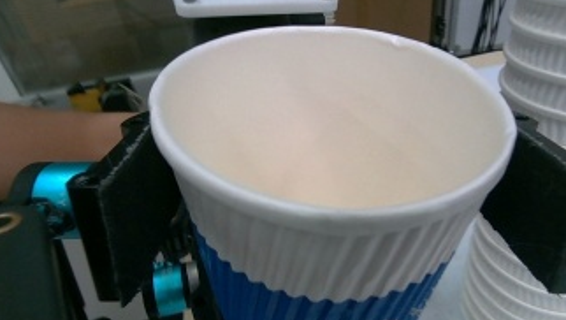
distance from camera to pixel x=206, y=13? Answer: Close to 129 millimetres.
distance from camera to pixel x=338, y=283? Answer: Close to 65 millimetres.
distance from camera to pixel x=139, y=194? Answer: Close to 80 millimetres.
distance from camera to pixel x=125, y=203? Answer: Close to 75 millimetres.
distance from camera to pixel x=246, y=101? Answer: Close to 106 millimetres.
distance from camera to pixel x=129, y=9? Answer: Close to 2428 millimetres.
